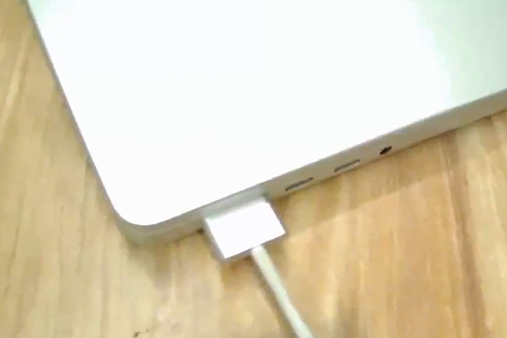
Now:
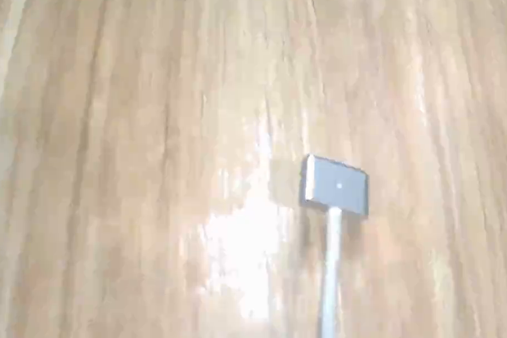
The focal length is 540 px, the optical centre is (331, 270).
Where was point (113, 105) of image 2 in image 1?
out of view
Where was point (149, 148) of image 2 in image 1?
out of view
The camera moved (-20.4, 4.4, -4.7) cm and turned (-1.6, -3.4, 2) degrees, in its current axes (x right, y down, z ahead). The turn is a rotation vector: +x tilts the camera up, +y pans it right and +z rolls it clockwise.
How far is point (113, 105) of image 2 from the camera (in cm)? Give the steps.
In image 1: out of view, so can't triangulate
Depth by eye ~ 15.9 cm
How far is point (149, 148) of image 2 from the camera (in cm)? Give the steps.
In image 1: out of view, so can't triangulate
Depth by eye ~ 15.5 cm
